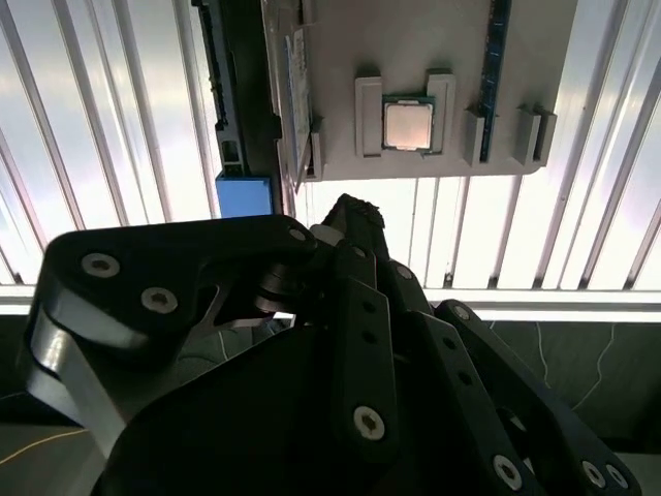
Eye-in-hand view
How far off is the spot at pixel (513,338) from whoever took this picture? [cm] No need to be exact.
143 centimeters from the camera.

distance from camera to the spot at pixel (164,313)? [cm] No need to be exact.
About 7 centimeters.

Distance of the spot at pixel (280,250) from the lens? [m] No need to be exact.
I'd estimate 0.10 meters.

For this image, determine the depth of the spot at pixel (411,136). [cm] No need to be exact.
28 centimeters from the camera.

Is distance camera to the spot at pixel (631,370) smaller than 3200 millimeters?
Yep

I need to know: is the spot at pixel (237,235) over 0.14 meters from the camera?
Nope

